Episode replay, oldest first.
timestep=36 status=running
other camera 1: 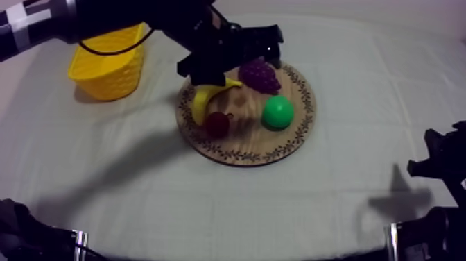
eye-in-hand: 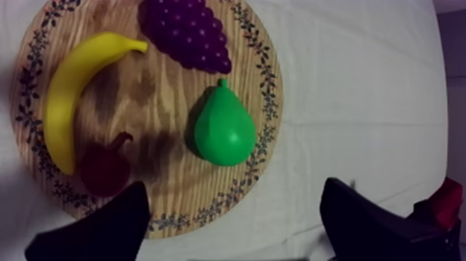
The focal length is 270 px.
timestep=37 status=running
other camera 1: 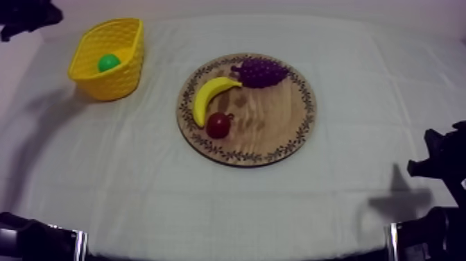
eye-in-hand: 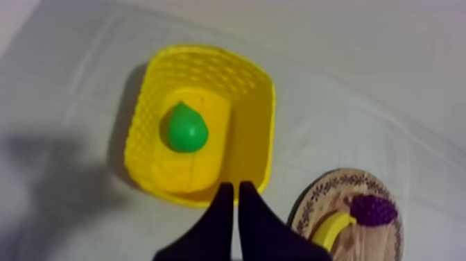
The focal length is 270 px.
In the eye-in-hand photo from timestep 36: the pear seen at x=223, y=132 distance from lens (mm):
263
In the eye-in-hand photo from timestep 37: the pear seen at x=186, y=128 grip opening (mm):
60
